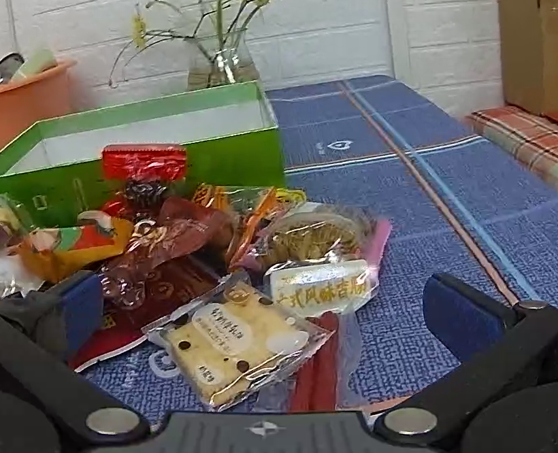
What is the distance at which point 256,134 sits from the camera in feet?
1.26

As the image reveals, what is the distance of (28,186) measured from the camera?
382 mm

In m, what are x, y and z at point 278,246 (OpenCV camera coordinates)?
(0.000, 0.012, 0.308)

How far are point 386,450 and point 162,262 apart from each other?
246mm

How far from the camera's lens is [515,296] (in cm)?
26.7

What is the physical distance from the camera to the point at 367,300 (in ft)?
0.90

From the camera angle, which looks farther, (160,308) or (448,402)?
(160,308)

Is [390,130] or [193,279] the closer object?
[193,279]

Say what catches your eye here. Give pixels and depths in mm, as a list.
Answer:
- red sticks (322, 371): 233 mm
- biscuit packet (243, 340): 247 mm
- small white-and-yellow labelled sachet (322, 288): 278 mm

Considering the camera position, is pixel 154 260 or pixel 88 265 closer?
pixel 154 260

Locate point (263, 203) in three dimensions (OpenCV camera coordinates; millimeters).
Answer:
(-11, -15, 343)

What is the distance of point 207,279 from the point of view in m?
0.30

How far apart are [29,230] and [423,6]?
0.73 metres

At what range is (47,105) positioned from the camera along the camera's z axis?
2.185 ft

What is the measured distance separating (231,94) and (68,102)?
1.123ft

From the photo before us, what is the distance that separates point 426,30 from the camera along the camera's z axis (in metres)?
0.81

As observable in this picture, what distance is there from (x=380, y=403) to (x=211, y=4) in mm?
733

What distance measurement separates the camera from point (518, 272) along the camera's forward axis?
0.29m
